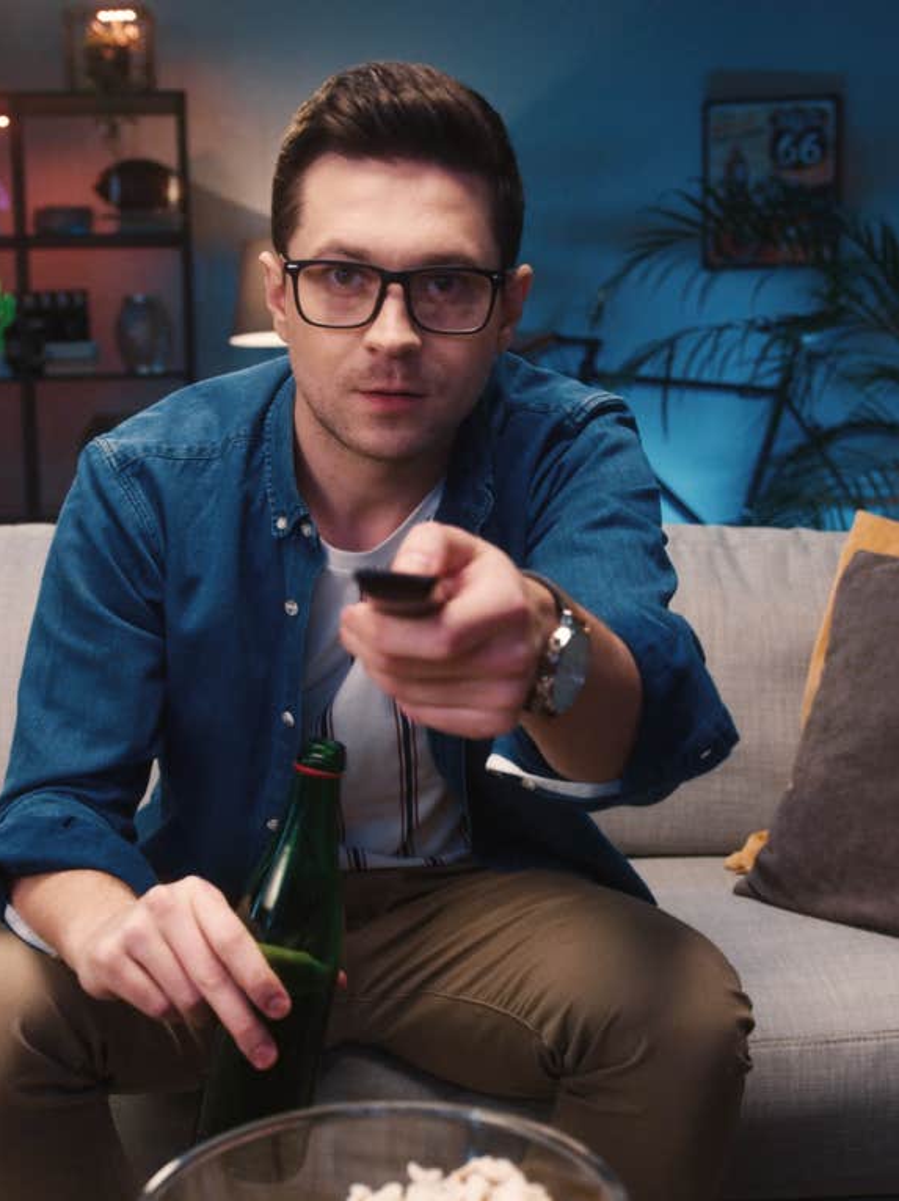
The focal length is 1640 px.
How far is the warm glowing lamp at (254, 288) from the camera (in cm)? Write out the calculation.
Edge pixels: (248, 241), (264, 349)
True size ~ 28.6 cm
Size in the image = sqrt((264 - 248)**2 + (349 - 241)**2) = 109 px
Depth = focal length * true size / size in the image = 1640 * 28.6 / 109 = 430.3 cm
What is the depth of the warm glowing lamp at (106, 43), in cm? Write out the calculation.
Edge pixels: (112, 2), (112, 93)
True size ~ 25.1 cm
Size in the image = 93 - 2 = 91 px
Depth = focal length * true size / size in the image = 1640 * 25.1 / 91 = 452.4 cm
